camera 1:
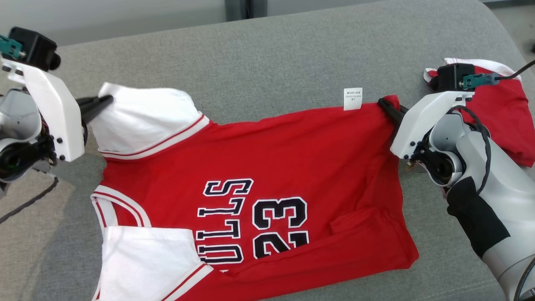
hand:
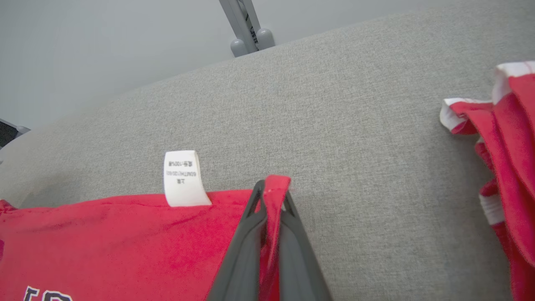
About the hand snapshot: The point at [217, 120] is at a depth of 0.222 m.
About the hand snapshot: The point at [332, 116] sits 0.182 m from the camera.
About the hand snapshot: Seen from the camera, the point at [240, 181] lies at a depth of 0.178 m.
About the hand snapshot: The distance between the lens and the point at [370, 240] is 0.132 m.
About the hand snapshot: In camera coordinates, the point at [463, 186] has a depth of 0.130 m.
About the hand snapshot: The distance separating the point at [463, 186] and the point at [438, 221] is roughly 0.030 m.
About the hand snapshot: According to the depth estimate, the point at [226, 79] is 0.260 m from the camera.
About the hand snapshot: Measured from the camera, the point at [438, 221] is 0.126 m away.
